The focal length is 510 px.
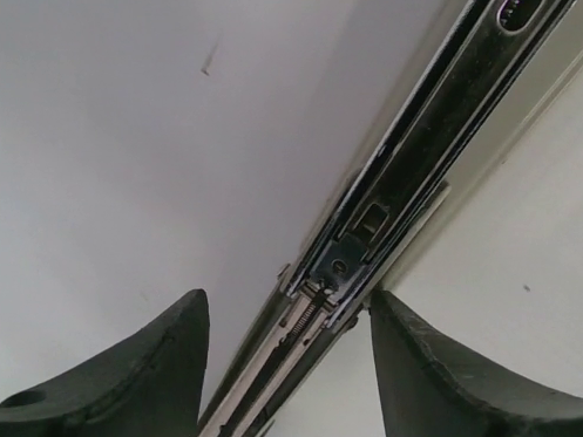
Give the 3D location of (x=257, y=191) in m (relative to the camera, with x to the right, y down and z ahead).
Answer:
(-0.011, -0.009, 0.167)

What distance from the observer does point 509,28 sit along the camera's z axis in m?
0.105

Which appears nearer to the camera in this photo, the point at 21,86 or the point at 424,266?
the point at 424,266

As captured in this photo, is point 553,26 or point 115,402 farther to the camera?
point 553,26

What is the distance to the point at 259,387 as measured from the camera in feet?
0.532

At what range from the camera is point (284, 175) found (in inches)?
6.26

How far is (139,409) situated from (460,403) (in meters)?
0.047

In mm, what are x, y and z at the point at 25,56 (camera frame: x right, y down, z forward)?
(-101, -61, 195)

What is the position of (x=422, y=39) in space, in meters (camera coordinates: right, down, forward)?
(0.032, -0.044, 0.126)

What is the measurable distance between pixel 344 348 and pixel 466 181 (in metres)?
0.074

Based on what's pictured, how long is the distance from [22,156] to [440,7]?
0.181 metres

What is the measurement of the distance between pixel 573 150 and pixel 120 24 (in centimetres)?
14.0

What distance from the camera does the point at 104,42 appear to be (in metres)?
0.174

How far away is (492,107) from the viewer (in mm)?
113

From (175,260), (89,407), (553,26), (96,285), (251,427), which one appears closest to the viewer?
(89,407)

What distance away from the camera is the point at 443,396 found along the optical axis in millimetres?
73

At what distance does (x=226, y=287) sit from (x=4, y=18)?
0.131 metres

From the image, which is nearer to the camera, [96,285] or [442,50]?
[442,50]

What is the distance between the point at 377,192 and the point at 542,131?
4.1 cm

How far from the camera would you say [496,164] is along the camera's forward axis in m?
0.128

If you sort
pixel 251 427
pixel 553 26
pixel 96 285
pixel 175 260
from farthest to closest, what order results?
pixel 96 285 > pixel 175 260 > pixel 251 427 > pixel 553 26

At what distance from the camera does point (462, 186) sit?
0.440ft

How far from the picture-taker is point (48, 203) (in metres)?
0.222
